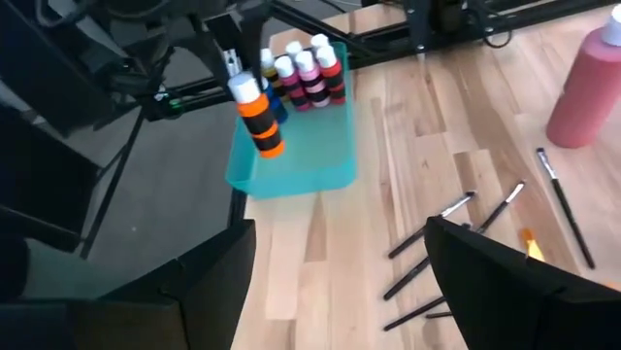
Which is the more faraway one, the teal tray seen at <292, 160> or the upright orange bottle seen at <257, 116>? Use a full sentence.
When the teal tray seen at <292, 160> and the upright orange bottle seen at <257, 116> are compared by camera distance, the farther is the teal tray.
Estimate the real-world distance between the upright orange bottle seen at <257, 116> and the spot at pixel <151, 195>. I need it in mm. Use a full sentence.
Measured in 3D, the distance from the upright orange bottle seen at <257, 116> to the spot at pixel <151, 195> is 1773 millimeters.
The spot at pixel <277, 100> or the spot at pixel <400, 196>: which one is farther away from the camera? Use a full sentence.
Seen from the camera, of the spot at pixel <277, 100> and the spot at pixel <400, 196> the further one is the spot at pixel <277, 100>.
